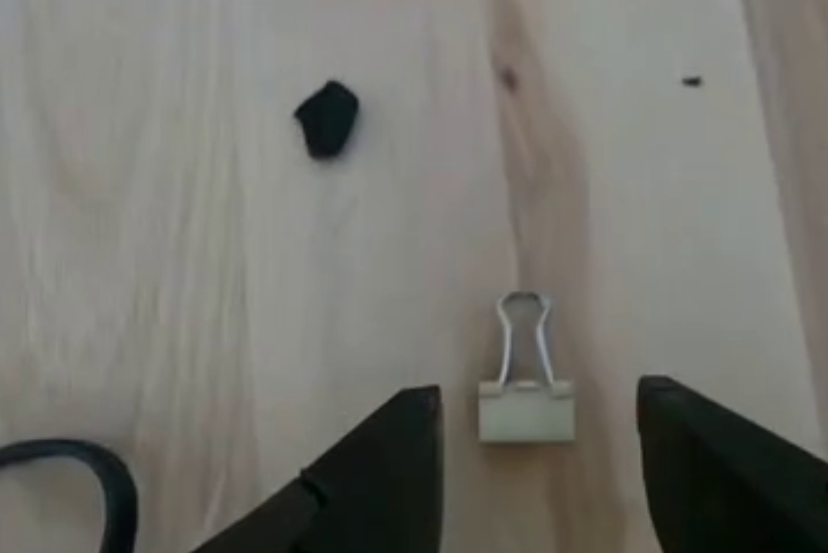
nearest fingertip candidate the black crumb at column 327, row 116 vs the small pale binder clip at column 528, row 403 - the small pale binder clip
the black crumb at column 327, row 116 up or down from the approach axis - up
